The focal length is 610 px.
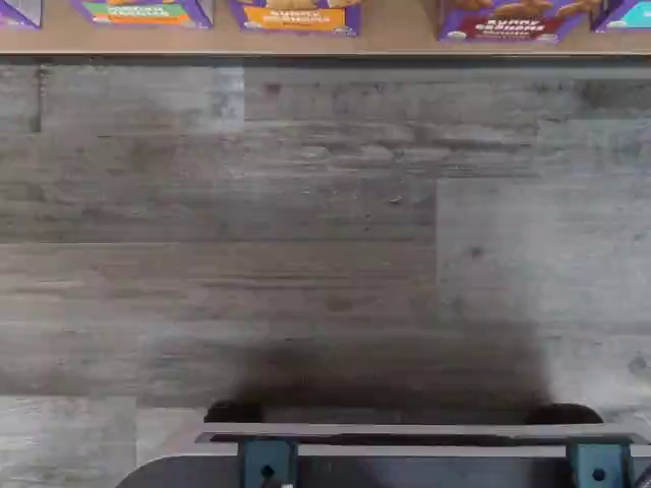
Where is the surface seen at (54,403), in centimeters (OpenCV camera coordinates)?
(-36.2, 19.1, 79.8)

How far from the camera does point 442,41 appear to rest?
2.343ft

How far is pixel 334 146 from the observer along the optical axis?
0.79 m

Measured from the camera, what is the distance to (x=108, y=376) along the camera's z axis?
0.80 meters

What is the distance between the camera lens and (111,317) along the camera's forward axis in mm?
797

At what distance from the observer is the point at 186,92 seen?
31.25 inches

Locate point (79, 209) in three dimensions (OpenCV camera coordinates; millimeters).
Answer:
(-329, -58, 797)

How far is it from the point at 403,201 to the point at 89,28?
0.43m

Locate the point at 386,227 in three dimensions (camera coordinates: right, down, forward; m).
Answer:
(0.067, -0.036, 0.789)

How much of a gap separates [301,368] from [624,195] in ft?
1.53

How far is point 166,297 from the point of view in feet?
2.61

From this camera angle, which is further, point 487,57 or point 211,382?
point 211,382

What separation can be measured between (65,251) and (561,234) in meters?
0.64

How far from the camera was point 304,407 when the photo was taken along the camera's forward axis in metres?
0.79

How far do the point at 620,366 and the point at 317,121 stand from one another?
1.629 ft

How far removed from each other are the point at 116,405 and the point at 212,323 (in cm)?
16.1

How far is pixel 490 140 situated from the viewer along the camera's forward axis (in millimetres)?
786

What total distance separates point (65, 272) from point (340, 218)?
1.188 ft

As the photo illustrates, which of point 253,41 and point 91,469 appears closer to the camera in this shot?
point 253,41

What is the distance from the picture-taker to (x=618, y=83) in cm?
78.2
